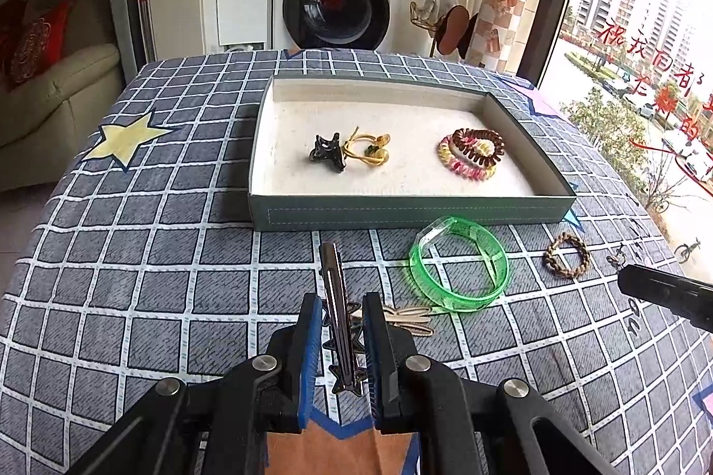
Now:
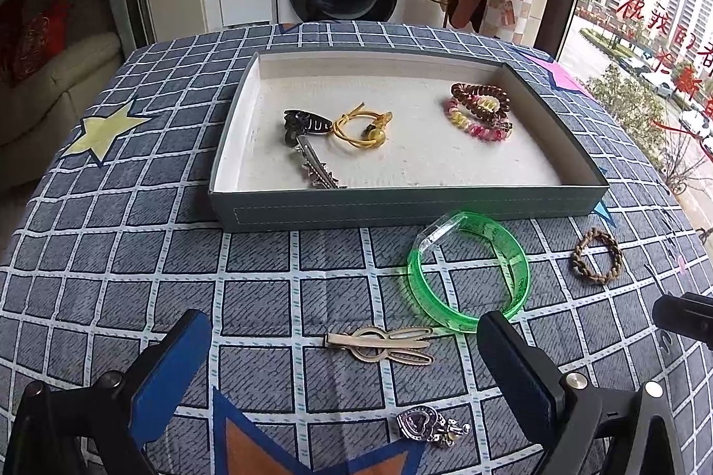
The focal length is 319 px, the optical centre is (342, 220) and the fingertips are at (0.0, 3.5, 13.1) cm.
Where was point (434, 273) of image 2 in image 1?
[431, 265]
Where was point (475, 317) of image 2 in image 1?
[467, 299]
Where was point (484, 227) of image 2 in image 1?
[470, 230]
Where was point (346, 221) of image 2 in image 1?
[358, 224]
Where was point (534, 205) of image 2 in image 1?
[510, 212]
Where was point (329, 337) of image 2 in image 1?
[350, 313]
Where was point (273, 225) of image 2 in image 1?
[298, 225]
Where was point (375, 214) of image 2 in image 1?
[382, 217]
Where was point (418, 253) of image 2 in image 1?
[418, 248]
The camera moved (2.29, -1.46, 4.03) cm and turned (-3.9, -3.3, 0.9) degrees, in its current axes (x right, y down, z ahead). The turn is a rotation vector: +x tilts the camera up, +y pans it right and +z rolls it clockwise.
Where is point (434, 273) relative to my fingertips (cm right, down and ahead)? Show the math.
In image 1: (431, 265)
Lens distortion: small
Corrected for the turn = (431, 265) rotated by (3.9, 3.3, -0.9) degrees = (451, 242)
Parallax in y = 242 - 273 = -31 px
Pixels from centre = 242 - 220 = 22 px
Depth = (focal length × move down - pixels from centre × move ahead) / parallax = (319 × (-1.46) - 22 × 4.03) / (-31) = (-465.74 - 88.66) / (-31) = -554.4 / (-31) = 17.9 cm
Right of the camera ≈ 5.4 cm
Down from the camera ≈ 3.1 cm
Offset = (right, down, depth) - fingertips = (5.4, 3.1, 17.9) - (0.0, 3.5, 13.1) = (5.4, -0.4, 4.8) cm
Would the fingertips close on that exact spot? no
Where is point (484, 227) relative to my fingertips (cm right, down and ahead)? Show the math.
In image 1: (470, 230)
Lens distortion: small
Corrected for the turn = (470, 230) rotated by (3.9, 3.3, -0.9) degrees = (492, 206)
Parallax in y = 206 - 227 = -21 px
Pixels from centre = 206 - 220 = -14 px
Depth = (focal length × move down - pixels from centre × move ahead) / parallax = (319 × (-1.46) - (-14) × 4.03) / (-21) = (-465.74 - (-56.42)) / (-21) = -409.32 / (-21) = 19.5 cm
Right of the camera ≈ 9.4 cm
Down from the camera ≈ 0.5 cm
Offset = (right, down, depth) - fingertips = (9.4, 0.5, 19.5) - (0.0, 3.5, 13.1) = (9.4, -3.0, 6.4) cm
Would the fingertips close on that exact spot? no
